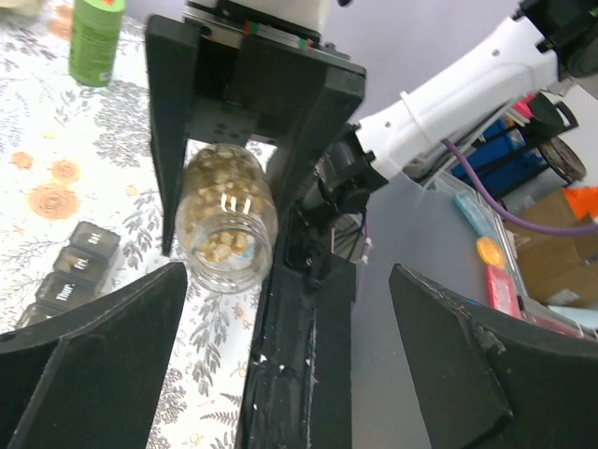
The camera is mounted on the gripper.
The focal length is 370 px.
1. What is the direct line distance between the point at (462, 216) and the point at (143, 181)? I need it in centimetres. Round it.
Straight line: 66cm.
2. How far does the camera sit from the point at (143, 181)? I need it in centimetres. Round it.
43cm.
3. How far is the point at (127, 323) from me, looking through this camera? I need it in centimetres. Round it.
About 10cm.
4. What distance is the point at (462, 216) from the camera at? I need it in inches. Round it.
31in, roughly.
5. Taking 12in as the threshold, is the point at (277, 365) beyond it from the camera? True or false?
true
